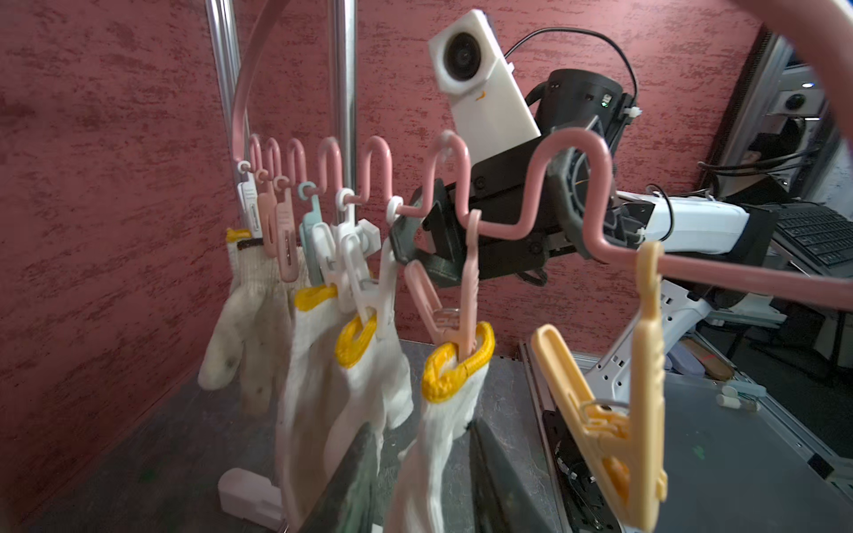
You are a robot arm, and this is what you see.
Are the gripper fingertips closer than 1 inch to the pink clip at [465, 296]? (Y/N)
N
left/right + up/down from the gripper's centerline to the peach clip at [614, 416]
Report lengths in inches. A rough figure will do. Use signs: + is right and up.
(+2, +1)
The peach clip at [614, 416] is how far from the camera? Report lengths in inches. A rough figure will do.
3
